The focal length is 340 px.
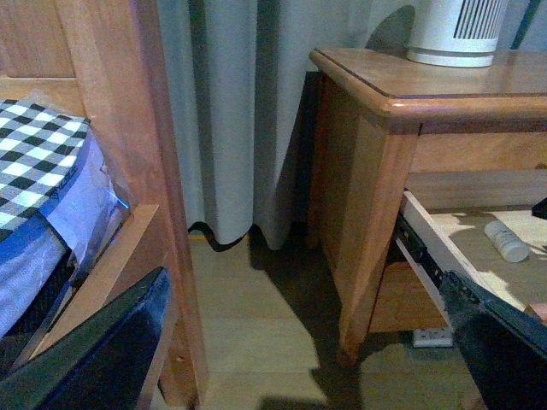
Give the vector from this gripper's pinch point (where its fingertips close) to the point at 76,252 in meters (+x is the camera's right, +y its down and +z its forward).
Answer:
(-0.150, 0.009, 0.142)

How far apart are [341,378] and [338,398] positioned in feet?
0.124

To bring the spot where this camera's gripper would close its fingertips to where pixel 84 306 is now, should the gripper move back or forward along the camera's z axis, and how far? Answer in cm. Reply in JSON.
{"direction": "forward", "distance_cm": 13.2}

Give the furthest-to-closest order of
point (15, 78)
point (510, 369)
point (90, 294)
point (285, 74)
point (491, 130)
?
point (285, 74) → point (491, 130) → point (15, 78) → point (90, 294) → point (510, 369)

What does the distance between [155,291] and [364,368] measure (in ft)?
2.140

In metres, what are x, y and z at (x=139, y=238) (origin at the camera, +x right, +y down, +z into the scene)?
(-0.121, 0.026, 0.307)

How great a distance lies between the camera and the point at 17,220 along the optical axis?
0.690ft

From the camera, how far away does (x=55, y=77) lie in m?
0.297

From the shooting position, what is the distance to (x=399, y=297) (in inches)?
20.68

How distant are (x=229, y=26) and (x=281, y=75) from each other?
134 mm

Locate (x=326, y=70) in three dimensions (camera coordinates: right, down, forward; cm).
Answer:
(8.3, -21.6, 52.7)

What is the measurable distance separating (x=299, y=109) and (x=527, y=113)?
0.459 metres

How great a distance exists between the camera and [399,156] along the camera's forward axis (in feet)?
1.262

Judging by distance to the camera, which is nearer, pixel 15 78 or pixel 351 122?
pixel 15 78

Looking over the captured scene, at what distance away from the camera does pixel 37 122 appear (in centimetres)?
28.2

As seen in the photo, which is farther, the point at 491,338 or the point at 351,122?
the point at 351,122

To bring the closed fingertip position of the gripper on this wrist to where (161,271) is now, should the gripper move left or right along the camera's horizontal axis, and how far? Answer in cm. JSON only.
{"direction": "left", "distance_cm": 4.1}

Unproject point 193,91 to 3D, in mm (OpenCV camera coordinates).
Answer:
(-173, -257, 739)

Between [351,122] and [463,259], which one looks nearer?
[463,259]

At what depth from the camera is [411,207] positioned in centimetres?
39.6

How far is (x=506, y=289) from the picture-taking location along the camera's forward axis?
0.362 metres

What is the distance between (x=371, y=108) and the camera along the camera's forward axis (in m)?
0.380

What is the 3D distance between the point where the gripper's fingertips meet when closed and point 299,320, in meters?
0.680

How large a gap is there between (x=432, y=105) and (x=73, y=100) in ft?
1.146

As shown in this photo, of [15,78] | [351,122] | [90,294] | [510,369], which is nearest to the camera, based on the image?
[510,369]

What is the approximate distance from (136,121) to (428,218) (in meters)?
0.313

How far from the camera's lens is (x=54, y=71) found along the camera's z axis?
11.58 inches
